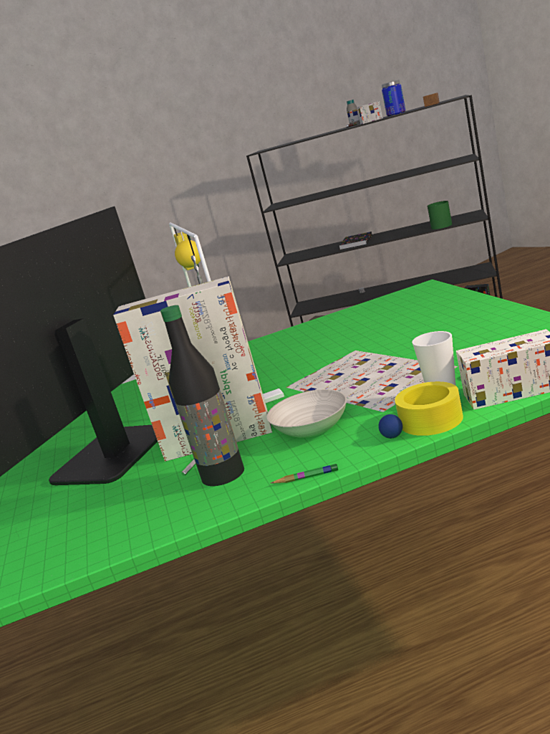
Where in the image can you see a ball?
(186, 254)

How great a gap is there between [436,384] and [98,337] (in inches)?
26.14

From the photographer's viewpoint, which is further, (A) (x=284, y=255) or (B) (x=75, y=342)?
(A) (x=284, y=255)

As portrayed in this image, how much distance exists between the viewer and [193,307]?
1.172 metres

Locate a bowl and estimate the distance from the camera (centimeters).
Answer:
(308,413), 127.1 centimeters

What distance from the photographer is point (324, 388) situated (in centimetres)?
139.6

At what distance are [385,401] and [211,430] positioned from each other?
35.3 centimetres

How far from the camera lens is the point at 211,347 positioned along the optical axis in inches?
47.12

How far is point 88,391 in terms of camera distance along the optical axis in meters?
1.270

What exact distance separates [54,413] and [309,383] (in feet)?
1.724

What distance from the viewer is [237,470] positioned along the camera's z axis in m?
1.124

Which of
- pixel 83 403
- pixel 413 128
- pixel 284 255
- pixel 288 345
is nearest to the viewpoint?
pixel 83 403

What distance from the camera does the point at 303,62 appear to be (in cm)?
374.9

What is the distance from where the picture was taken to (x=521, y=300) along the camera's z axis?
3801 mm

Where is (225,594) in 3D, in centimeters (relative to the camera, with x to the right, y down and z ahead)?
(-14.7, 68.2, 202.4)

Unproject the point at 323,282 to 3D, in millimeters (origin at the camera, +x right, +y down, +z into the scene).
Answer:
(289, -503, 4036)

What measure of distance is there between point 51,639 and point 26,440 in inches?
45.58

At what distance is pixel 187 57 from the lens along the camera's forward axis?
3373 mm
